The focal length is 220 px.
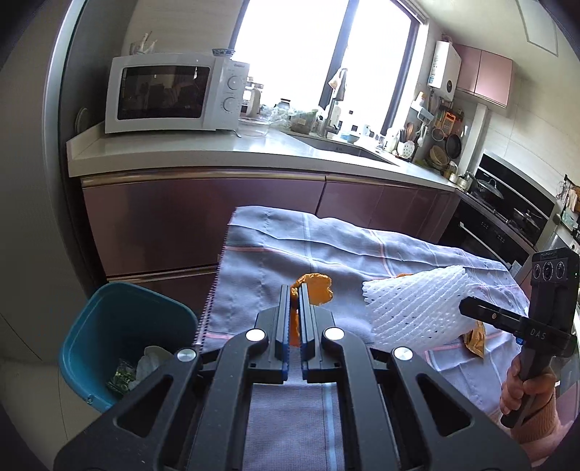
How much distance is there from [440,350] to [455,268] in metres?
0.161

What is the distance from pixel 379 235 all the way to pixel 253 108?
2.404ft

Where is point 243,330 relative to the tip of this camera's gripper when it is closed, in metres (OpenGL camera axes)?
(-0.052, -0.069, -0.088)

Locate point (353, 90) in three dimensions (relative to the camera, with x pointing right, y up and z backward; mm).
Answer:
(436, 1014, -1293)

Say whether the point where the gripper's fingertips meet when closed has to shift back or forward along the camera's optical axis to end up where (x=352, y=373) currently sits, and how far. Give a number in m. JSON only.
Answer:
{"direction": "back", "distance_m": 0.072}

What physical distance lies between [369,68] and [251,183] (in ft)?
4.659

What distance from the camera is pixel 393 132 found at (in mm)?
1555

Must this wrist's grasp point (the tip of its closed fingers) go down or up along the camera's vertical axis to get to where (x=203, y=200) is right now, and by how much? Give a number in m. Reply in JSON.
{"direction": "up", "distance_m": 0.119}

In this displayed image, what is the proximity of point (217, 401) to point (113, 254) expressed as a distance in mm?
638

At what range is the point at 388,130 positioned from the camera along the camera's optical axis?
1.592 m

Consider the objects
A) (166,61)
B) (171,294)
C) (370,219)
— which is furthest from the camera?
(370,219)

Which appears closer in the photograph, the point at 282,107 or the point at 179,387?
the point at 179,387

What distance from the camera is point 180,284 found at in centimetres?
64.2

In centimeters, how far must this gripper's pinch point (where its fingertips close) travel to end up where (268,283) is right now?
15.9

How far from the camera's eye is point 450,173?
1654 mm

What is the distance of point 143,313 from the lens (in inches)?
11.19

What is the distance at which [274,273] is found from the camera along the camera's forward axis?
30.0cm

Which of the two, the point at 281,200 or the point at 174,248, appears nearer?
the point at 174,248

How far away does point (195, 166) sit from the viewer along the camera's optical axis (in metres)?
0.478

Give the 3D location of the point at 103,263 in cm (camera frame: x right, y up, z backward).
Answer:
(-54.0, -8.4, -46.4)

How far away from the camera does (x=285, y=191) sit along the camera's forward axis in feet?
2.130

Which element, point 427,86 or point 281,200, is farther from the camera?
point 427,86

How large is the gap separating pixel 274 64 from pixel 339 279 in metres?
1.200

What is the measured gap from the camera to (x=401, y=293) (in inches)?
7.30

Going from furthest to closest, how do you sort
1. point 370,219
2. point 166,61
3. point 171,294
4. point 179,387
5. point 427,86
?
point 427,86
point 370,219
point 171,294
point 166,61
point 179,387

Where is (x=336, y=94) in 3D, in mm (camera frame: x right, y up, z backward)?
(204, 635, -857)

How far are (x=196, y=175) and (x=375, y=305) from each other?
475mm
